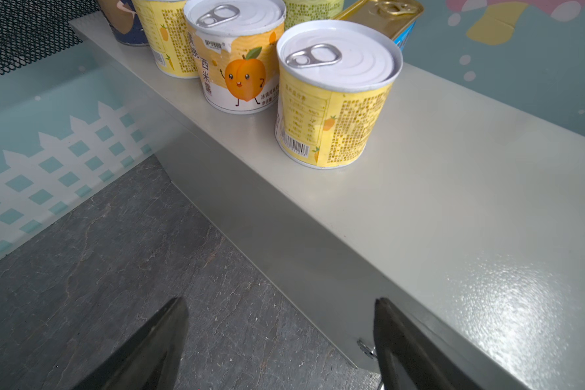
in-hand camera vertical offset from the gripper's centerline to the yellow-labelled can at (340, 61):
up: 9.0 cm
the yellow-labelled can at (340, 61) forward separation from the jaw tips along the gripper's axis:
8.6 cm
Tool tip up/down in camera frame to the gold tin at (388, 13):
up
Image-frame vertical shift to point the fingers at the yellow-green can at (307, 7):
up
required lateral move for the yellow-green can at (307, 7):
right
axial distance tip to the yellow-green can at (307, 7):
16.9 cm
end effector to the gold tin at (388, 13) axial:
17.4 cm
